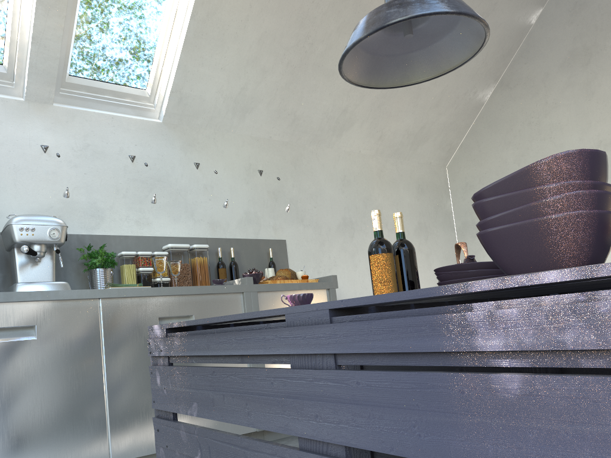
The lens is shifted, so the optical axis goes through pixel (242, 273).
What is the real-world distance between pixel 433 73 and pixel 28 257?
7.81ft

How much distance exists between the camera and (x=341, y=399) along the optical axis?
0.89 m

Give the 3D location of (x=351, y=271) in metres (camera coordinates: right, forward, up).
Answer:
(1.02, 4.80, 0.02)

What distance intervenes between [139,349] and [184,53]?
211cm

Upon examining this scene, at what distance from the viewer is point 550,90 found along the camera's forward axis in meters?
4.89

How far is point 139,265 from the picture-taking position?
3537mm

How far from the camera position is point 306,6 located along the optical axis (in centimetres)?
386

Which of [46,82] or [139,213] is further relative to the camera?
[139,213]

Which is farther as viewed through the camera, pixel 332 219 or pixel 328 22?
pixel 332 219

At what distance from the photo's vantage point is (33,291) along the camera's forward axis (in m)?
2.72

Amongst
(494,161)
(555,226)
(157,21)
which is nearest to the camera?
(555,226)

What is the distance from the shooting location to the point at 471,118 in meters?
5.49

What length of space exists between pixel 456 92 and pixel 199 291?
3.60 metres

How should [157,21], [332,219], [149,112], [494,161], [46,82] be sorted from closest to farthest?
[46,82] < [157,21] < [149,112] < [332,219] < [494,161]

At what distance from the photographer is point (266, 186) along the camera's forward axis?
4.40 meters

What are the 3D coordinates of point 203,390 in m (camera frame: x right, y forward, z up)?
(-0.10, 1.30, -0.29)

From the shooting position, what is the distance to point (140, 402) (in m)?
2.97

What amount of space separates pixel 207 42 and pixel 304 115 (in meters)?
1.16

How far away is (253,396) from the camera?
1111 mm

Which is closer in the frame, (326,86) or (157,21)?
(157,21)

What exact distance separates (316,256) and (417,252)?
138 cm

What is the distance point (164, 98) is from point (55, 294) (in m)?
1.85

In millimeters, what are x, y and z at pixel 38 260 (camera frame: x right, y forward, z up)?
(-1170, 3016, 76)
